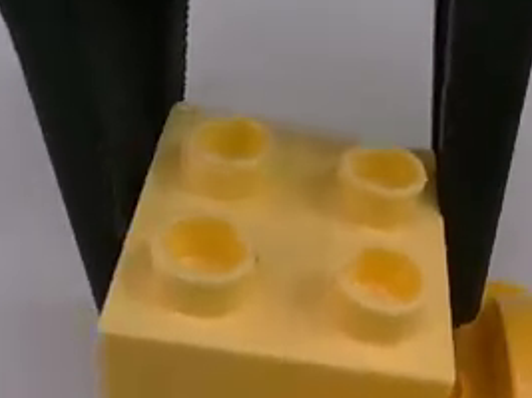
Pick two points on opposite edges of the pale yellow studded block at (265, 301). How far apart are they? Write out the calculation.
Actual size ~ 3.3 cm
Edge pixels: (116, 271), (450, 338)
Apparent size = sqrt((450 - 116)**2 + (338 - 271)**2) = 341 px
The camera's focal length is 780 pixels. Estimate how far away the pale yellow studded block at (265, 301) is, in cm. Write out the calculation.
Distance = focal length * actual size / apparent size = 780 * 3.3 / 341 = 7.5 cm
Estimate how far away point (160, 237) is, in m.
0.076
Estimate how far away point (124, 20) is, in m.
0.085
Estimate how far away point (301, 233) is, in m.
0.084
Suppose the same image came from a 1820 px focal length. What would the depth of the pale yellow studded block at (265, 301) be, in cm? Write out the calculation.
Distance = focal length * actual size / apparent size = 1820 * 3.3 / 341 = 17.6 cm
